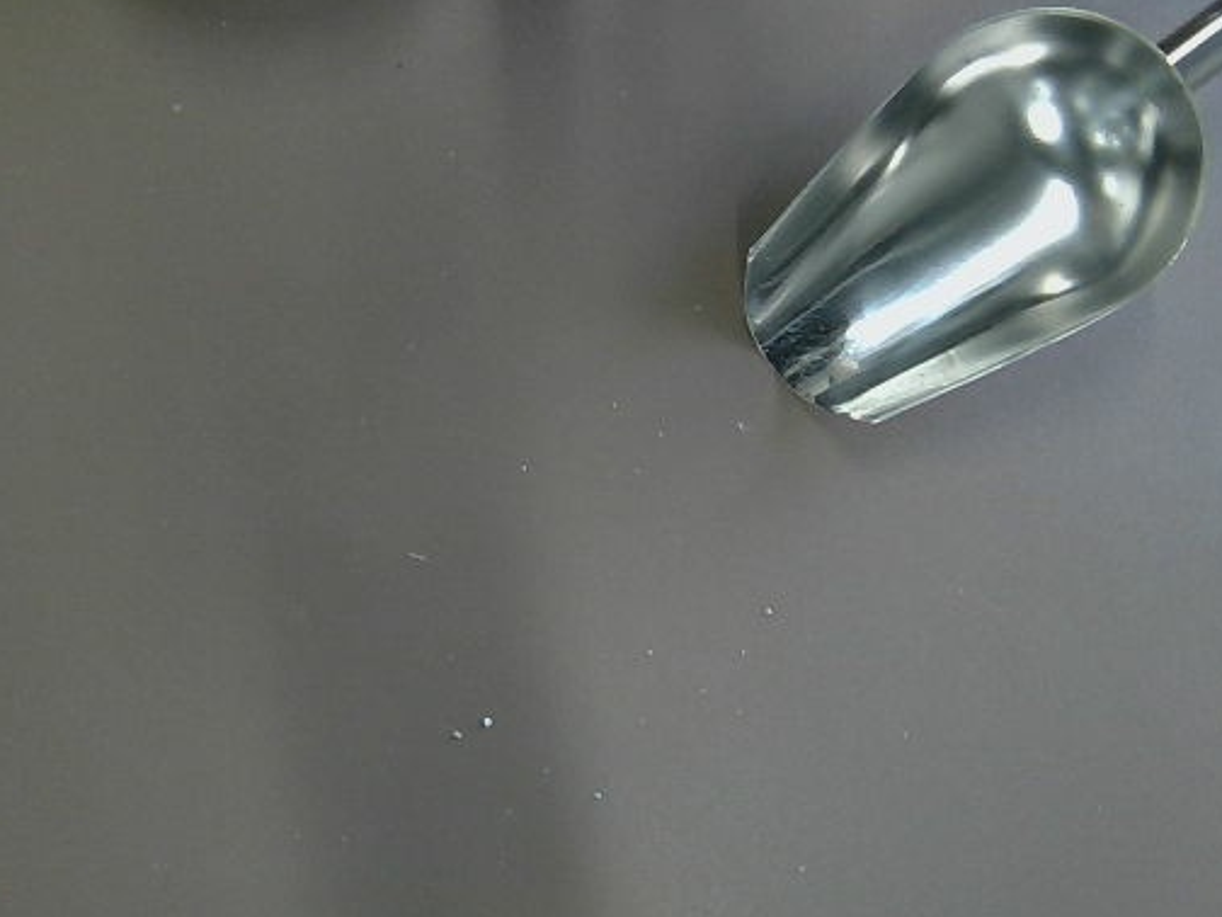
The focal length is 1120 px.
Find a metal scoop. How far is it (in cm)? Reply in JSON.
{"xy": [1017, 190], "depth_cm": 35.9}
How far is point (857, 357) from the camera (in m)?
0.37
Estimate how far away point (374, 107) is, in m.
0.39
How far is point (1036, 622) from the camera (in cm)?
38.0
